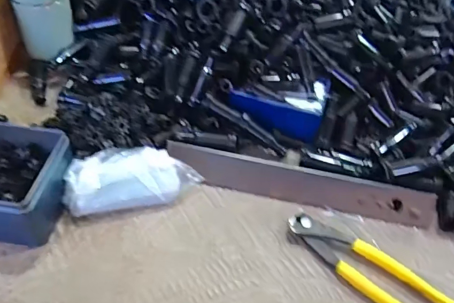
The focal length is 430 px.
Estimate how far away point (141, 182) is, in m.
0.417
